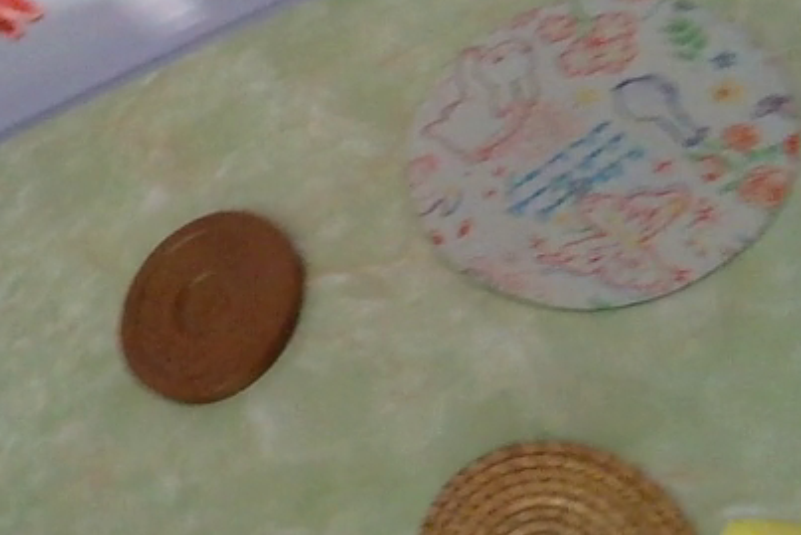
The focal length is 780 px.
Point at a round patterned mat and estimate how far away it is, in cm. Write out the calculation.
Location: (601, 150)
Endpoints: (414, 198), (797, 106)
Size in pixels = √((797 - 414)² + (198 - 106)²) = 394 px
True size ≈ 17.2 cm
Distance from the camera = focal length × true size / size in pixels = 780 × 17.2 / 394 = 34.1 cm
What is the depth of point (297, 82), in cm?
47.7
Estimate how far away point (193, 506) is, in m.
0.368
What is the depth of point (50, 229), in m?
0.515
